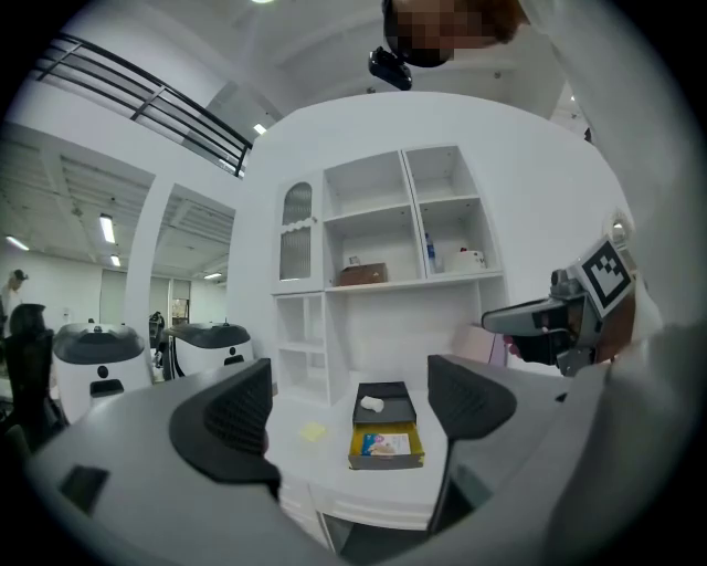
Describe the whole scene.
A gripper with dark fingers points towards a white desk and shelving unit, where an open dark box with a yellow inside sits on the desktop. A second gripper with a black and white square marker is on the right, and part of a person is visible at the top. On the left are white and black machines, a person in the background and a railing above.

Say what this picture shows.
A fisheye view past two dark gripper fingers shows a white desk with shelves above it and an open box on its surface.

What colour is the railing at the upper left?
Black

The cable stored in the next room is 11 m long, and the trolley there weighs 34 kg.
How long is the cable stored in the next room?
The cable is 11 m long.

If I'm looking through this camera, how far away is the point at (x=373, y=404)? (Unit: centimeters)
About 51 cm.

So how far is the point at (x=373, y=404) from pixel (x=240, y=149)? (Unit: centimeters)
About 337 cm.

